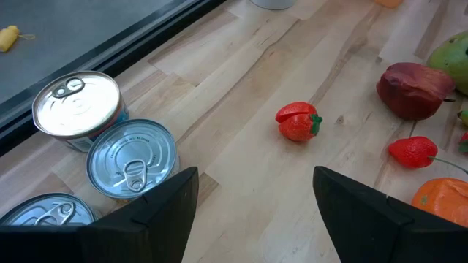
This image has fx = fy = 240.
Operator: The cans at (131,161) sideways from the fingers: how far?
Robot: Best guess: 11.2 centimeters left.
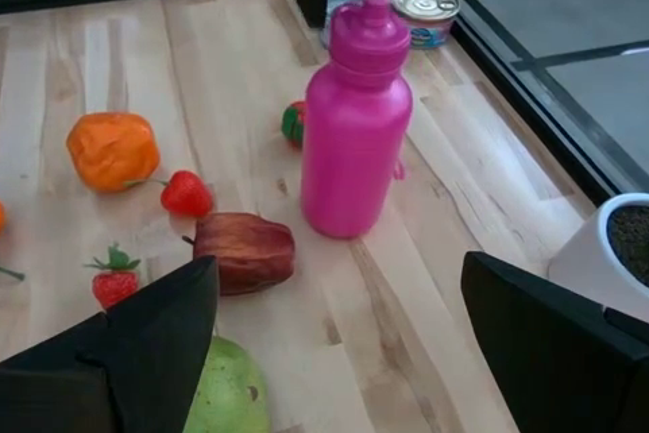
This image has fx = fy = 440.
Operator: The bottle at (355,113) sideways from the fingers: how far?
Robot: Best guess: 1.7 centimeters right.
